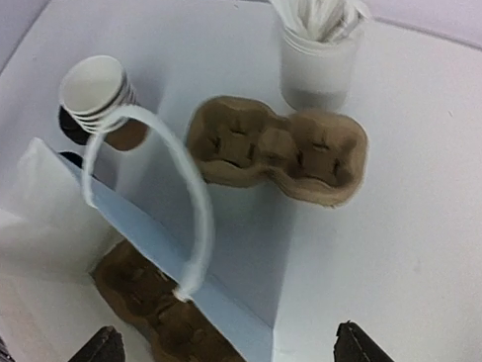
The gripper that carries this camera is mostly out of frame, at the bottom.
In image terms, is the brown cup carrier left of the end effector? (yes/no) yes
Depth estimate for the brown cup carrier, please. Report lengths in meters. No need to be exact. 0.36 meters
